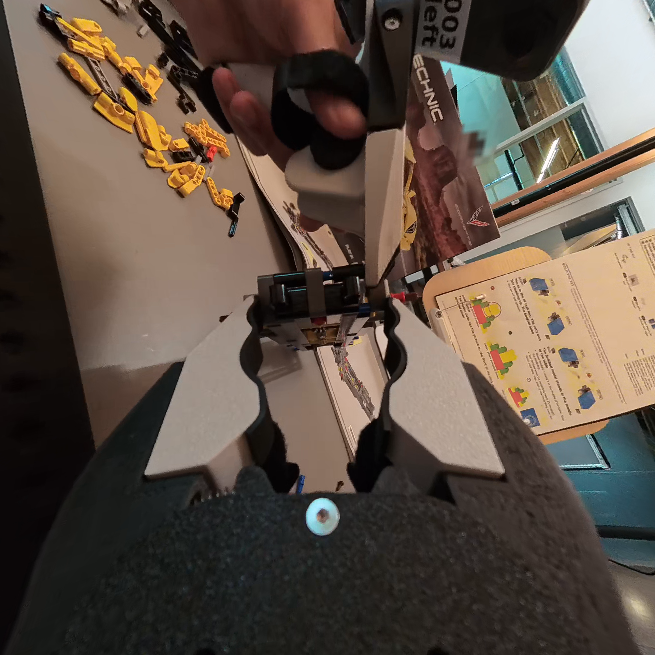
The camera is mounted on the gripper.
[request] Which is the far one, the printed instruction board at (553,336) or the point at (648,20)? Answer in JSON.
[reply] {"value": "point at (648,20)"}
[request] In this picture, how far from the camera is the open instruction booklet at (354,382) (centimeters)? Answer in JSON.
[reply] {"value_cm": 43.7}
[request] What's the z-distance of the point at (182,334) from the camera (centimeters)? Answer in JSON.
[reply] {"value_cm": 22.2}
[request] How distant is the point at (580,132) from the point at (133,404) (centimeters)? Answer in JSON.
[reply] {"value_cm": 482.7}
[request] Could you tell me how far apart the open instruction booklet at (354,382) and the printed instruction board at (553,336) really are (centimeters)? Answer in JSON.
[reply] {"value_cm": 36.4}
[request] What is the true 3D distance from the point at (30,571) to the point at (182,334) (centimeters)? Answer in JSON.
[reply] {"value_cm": 14.5}
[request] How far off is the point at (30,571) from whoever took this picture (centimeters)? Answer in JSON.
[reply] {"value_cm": 11.4}
